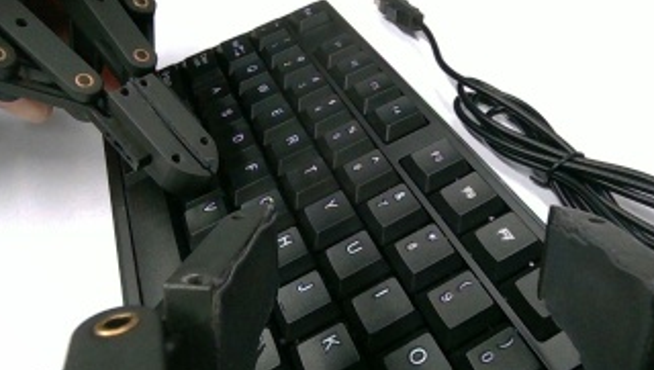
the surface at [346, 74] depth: 19.0 cm.
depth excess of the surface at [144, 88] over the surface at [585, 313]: 8.7 cm.
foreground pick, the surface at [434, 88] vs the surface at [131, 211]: The surface at [131, 211].
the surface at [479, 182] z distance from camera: 13.8 cm.
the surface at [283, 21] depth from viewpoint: 23.6 cm.
